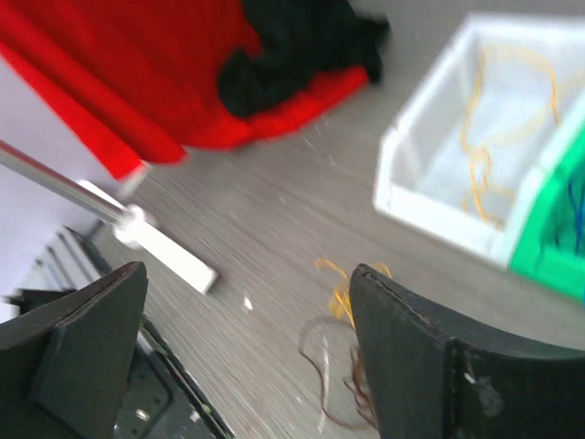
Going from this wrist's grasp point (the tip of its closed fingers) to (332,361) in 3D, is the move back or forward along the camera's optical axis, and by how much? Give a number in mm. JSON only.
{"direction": "forward", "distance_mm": 211}

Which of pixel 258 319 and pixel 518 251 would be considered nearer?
pixel 518 251

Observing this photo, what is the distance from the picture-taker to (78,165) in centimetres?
63.6

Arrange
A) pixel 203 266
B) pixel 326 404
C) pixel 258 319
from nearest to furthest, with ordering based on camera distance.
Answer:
pixel 326 404 → pixel 258 319 → pixel 203 266

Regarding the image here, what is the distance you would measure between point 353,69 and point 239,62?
156mm

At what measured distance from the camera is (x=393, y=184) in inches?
14.39

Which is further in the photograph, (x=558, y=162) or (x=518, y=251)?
(x=518, y=251)

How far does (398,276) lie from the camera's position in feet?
1.213

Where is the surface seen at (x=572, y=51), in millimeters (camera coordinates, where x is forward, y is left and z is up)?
(326, -214, 129)

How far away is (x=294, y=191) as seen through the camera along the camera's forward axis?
0.468 metres

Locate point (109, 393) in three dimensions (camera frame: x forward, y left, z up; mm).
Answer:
(107, 52, -50)

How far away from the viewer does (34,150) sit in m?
0.579

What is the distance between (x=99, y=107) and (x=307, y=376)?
0.312 metres

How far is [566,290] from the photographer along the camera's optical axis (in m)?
0.285

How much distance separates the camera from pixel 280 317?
0.402 metres

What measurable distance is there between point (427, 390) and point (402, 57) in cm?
47.4

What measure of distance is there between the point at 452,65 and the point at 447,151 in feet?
0.268

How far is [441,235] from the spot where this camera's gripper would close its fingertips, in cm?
23.5

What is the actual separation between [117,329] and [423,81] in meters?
0.438

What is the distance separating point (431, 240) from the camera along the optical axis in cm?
37.1

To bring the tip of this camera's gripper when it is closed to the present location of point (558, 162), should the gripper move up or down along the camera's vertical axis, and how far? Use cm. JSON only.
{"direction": "up", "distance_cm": 5.7}

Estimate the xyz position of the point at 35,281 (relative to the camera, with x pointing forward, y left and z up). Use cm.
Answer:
(62.8, 43.8, -10.5)

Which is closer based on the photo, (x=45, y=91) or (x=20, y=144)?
(x=45, y=91)

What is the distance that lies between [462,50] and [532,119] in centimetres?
9.2

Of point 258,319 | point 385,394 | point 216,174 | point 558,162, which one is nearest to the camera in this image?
point 385,394

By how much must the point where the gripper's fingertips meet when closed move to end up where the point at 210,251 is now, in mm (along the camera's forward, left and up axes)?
(337, 84, -19)

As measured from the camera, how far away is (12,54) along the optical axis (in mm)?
290
